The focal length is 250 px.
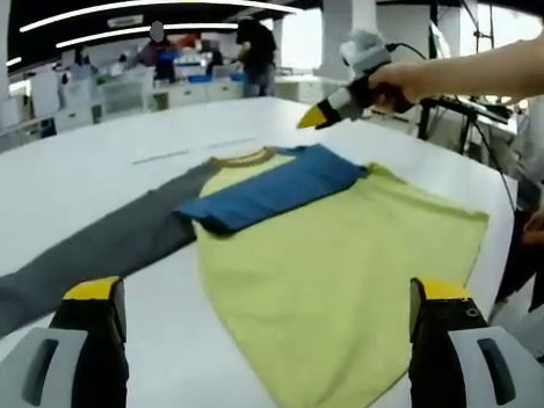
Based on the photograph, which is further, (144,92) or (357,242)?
(144,92)

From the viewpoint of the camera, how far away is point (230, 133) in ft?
2.011

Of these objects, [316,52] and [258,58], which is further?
[316,52]

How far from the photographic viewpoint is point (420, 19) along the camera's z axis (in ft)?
10.143

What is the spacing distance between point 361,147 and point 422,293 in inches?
19.49

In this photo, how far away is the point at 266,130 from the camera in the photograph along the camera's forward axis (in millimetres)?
642

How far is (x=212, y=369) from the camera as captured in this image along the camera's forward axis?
0.464 feet

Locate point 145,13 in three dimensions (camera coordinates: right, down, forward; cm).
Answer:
(-313.6, -458.9, 408.7)

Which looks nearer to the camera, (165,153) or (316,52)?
(165,153)

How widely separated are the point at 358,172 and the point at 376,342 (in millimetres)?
303

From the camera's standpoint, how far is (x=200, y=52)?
15.271ft

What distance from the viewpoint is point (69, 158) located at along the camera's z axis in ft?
1.556

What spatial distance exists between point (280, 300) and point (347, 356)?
7.4cm

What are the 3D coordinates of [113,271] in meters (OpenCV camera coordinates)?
(-0.159, 0.073, 0.205)

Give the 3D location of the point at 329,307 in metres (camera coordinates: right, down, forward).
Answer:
(0.048, 0.088, 0.190)

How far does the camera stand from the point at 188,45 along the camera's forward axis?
16.152 ft

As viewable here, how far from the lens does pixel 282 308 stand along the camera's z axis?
19.0cm

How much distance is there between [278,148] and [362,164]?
0.173 m

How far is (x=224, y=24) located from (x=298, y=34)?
1976 millimetres

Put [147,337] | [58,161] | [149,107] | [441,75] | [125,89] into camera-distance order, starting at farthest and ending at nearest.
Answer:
[149,107], [125,89], [58,161], [441,75], [147,337]

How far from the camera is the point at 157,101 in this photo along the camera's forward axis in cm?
202.5

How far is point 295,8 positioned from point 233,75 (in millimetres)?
3763

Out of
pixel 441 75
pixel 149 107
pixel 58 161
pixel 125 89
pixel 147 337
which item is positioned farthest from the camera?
pixel 149 107
